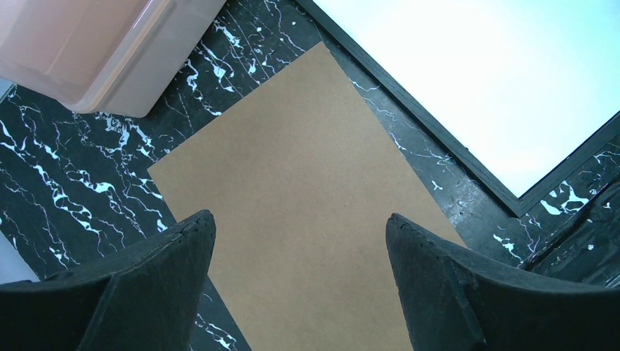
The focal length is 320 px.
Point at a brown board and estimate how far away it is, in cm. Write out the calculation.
Location: (295, 170)
Opposite edges: (222, 296), (409, 165)
Size in pixels = sqrt((409 - 222)^2 + (296 - 165)^2) = 228 px
Physical size ≈ 30.1 cm
Depth = focal length * physical size / size in pixels = 320 * 30.1 / 228 = 42.2 cm
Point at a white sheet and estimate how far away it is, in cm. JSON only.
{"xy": [504, 63], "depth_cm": 37.6}
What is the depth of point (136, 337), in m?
0.080
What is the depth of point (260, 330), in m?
0.416
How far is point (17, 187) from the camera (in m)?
0.491
